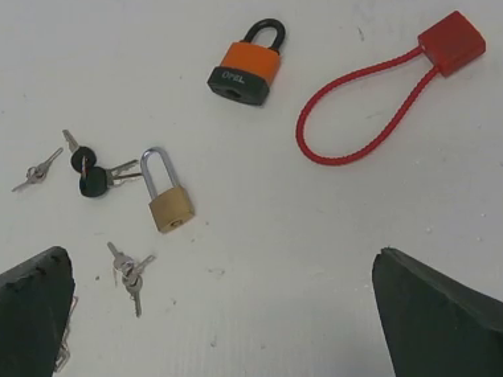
In a mirrored copy of this image, which would be further left, the small key at pixel (84, 159) or the brass padlock at pixel (171, 209)?
Answer:
the brass padlock
To swap the small key at pixel (84, 159) and the brass padlock at pixel (171, 209), which way should someone at the camera slide the small key at pixel (84, 159), right or left?
Answer:
right
If the photo were rotated 90 degrees clockwise, which would be further right: the brass padlock at pixel (171, 209) or the orange padlock at pixel (242, 80)?
Answer:
the orange padlock
